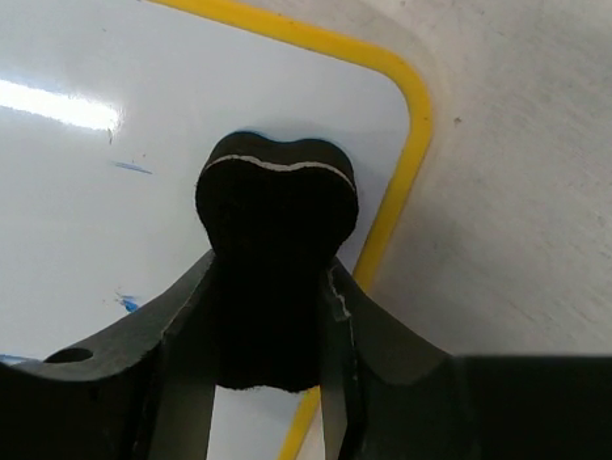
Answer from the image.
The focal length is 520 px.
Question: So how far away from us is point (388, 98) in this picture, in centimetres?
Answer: About 14.5 centimetres.

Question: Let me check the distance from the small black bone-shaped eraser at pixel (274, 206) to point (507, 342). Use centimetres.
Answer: About 7.5 centimetres.

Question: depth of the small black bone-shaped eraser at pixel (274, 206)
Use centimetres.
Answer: About 12.5 centimetres.

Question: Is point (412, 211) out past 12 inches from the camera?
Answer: No.

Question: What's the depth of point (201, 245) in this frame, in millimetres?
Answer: About 198 millimetres.

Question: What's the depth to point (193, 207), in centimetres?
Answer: About 19.6 centimetres.

